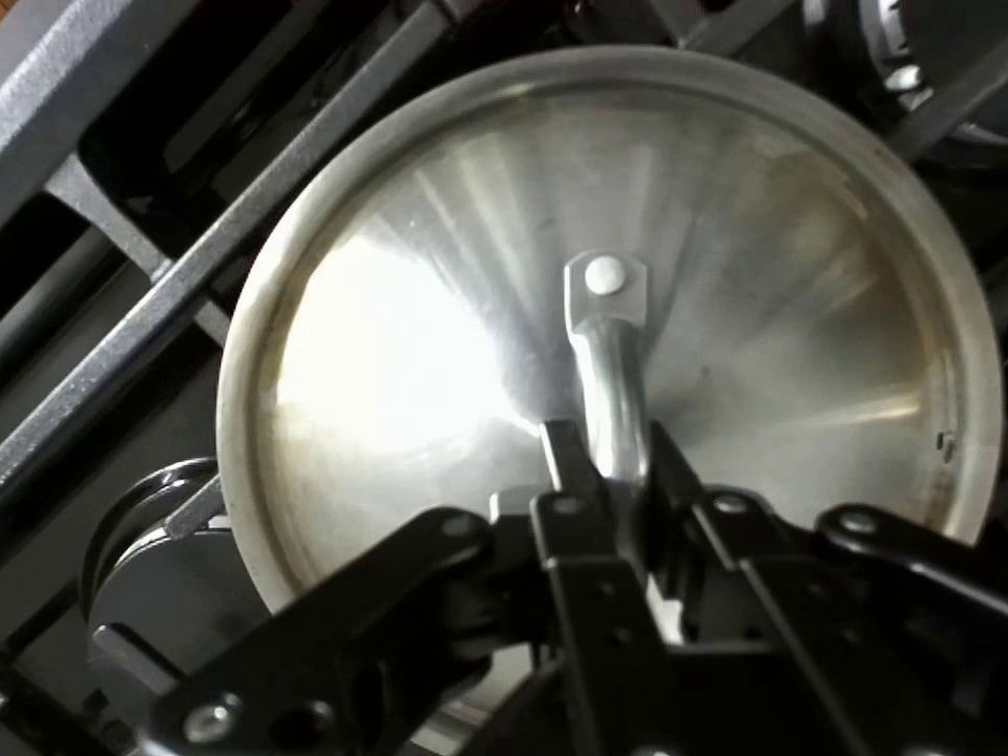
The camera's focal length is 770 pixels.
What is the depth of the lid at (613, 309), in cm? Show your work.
True span ≈ 17.2 cm
Edges: (226, 348), (973, 274)
Apparent span = sqrt((973 - 226)^2 + (348 - 274)^2) = 751 px
Distance = focal length * true span / apparent span = 770 * 17.2 / 751 = 17.6 cm
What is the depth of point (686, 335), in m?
0.17
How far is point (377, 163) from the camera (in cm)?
18.0
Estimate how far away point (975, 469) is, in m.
0.17
